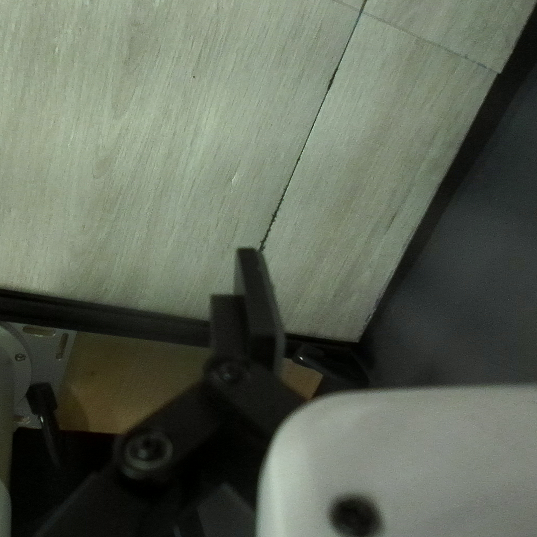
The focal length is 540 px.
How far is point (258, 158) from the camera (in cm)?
45.8
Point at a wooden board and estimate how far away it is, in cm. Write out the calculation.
Position in the image: (409, 90)
Edges: (302, 333), (429, 42)
Apparent span = √((429 − 302)² + (333 − 42)²) = 318 px
True span ≈ 29.4 cm
Depth = focal length × true span / apparent span = 540 × 29.4 / 318 = 49.9 cm
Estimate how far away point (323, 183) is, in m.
0.486
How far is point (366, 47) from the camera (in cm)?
43.6
